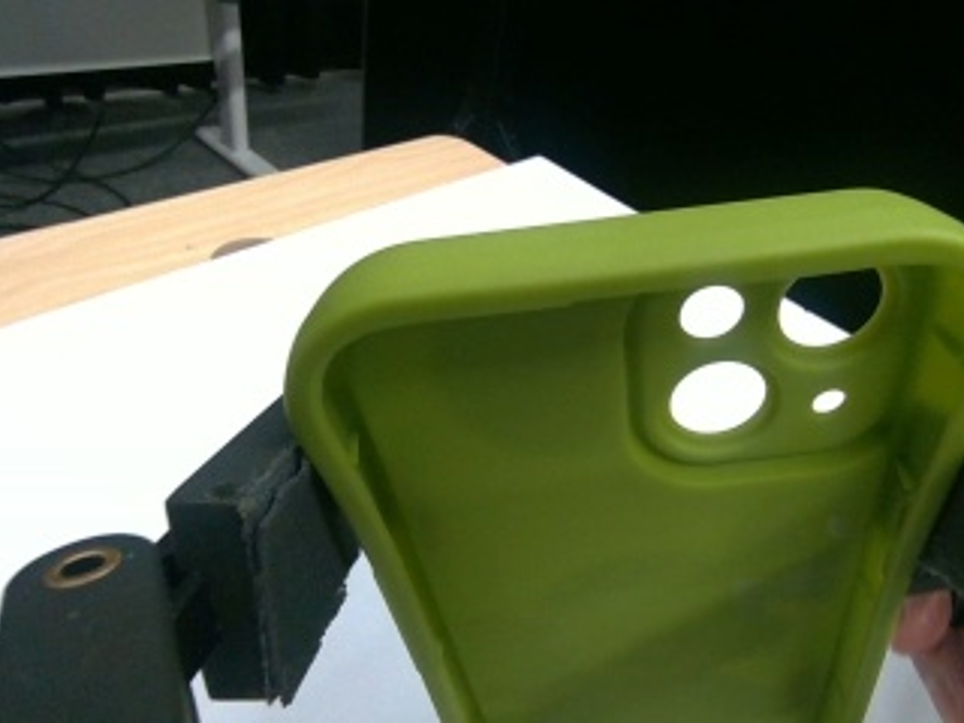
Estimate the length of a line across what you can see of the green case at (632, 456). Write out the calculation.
Physical span ≈ 7.2 cm
Opposite edges: (311, 456), (962, 456)
Apparent span = 962 - 311 = 651 px
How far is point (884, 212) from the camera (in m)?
0.07
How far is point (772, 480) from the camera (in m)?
0.08
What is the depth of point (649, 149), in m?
1.16
